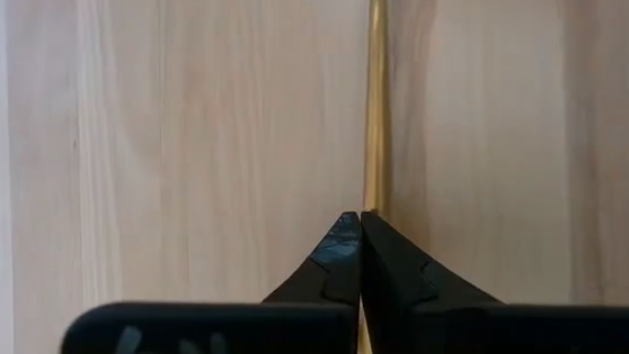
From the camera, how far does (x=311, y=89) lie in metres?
0.119

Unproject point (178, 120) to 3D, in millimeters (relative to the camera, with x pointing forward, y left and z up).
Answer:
(139, 51, 22)

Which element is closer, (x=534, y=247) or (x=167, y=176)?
(x=534, y=247)

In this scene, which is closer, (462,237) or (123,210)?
(462,237)

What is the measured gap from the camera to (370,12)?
0.368 ft

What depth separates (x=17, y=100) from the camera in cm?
17.2

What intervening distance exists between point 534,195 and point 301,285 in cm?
7.1

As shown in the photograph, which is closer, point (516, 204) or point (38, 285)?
point (516, 204)

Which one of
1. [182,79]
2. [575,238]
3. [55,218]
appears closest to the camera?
[575,238]

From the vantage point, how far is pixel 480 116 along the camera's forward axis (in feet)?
0.330

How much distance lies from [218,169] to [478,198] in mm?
87

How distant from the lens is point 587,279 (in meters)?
0.093

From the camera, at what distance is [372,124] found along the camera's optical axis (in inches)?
4.28

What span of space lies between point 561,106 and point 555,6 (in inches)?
1.06

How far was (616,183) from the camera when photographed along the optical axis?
3.56 inches

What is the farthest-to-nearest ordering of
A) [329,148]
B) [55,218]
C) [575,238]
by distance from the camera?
[55,218]
[329,148]
[575,238]

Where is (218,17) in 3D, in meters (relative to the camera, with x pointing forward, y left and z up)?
(0.132, 0.035, 0.058)

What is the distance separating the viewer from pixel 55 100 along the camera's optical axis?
16.3 cm

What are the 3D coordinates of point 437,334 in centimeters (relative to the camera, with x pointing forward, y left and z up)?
(4.9, -1.7, -2.1)

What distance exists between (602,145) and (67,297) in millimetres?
203

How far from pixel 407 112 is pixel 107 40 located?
128 mm

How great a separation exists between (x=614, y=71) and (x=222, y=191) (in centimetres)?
12.1

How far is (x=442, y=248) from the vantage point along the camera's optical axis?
0.337 ft
